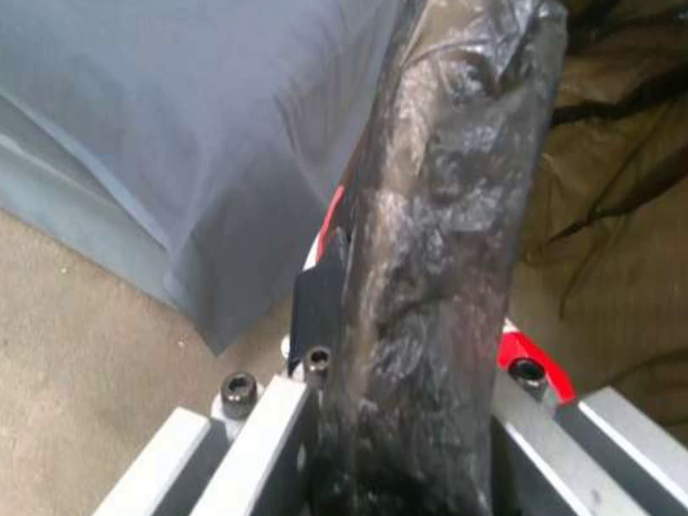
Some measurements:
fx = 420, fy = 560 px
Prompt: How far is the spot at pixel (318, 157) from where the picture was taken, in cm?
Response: Its depth is about 40.5 cm.

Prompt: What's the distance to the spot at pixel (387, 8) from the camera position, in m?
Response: Around 0.566 m.

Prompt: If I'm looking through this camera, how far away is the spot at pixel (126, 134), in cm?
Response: Maybe 30.7 cm.

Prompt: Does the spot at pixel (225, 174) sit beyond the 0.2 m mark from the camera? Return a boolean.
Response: true

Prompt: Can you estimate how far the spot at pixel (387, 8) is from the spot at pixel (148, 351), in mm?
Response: ~464 mm

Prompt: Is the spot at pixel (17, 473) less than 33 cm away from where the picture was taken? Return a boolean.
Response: false

